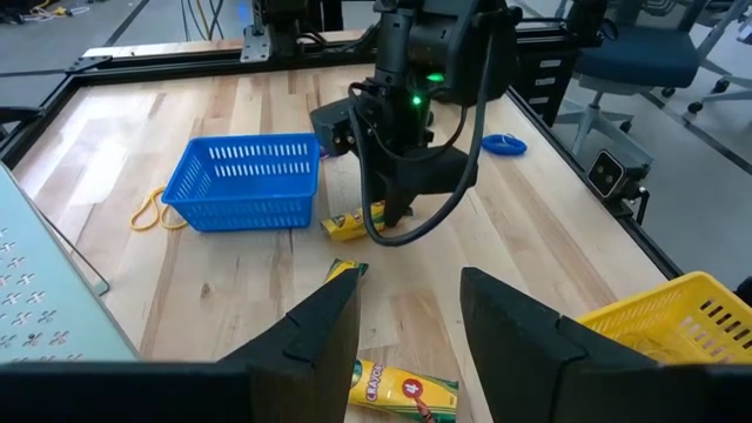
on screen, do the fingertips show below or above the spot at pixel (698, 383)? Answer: In the image, the fingertips are above the spot at pixel (698, 383).
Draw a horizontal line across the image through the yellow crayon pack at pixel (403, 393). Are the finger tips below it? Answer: No.
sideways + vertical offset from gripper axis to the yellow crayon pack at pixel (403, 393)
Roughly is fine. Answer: It's 0.01 m to the right and 0.16 m down.
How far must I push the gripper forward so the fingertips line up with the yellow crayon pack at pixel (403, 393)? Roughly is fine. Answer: About 0.12 m along the axis.
